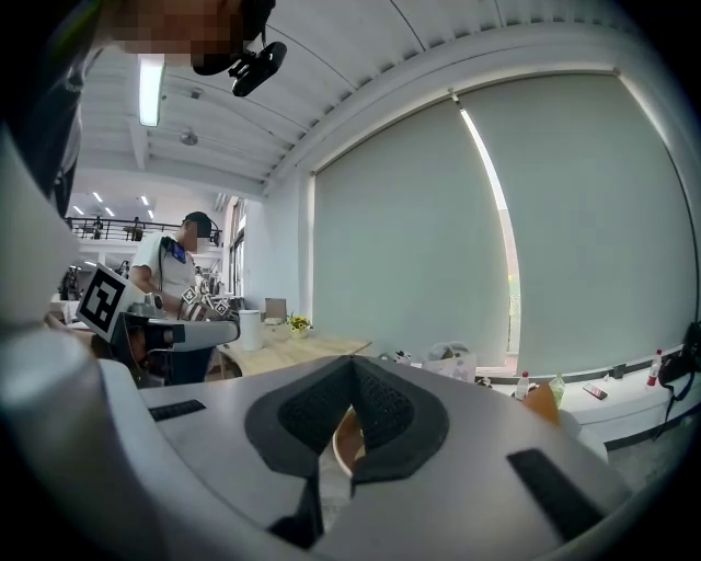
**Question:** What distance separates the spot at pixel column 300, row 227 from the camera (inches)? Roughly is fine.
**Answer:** 71 inches

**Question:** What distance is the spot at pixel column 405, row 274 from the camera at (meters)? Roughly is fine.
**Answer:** 1.18 meters

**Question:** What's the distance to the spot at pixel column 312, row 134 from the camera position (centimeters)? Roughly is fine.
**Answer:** 152 centimeters

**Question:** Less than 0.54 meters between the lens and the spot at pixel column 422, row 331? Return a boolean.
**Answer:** False

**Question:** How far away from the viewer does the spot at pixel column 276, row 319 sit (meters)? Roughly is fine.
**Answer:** 1.74 meters

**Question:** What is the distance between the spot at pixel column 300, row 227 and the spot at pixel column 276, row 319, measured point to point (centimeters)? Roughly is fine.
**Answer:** 107 centimeters

